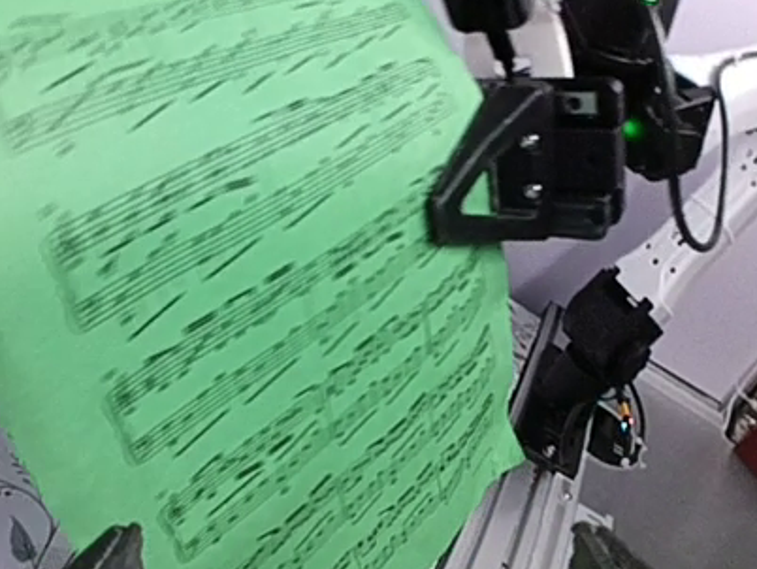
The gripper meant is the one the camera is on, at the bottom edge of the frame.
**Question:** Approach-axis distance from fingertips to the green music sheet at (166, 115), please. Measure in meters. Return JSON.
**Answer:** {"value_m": 0.076}

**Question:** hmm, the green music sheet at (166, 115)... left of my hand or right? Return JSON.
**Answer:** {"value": "left"}

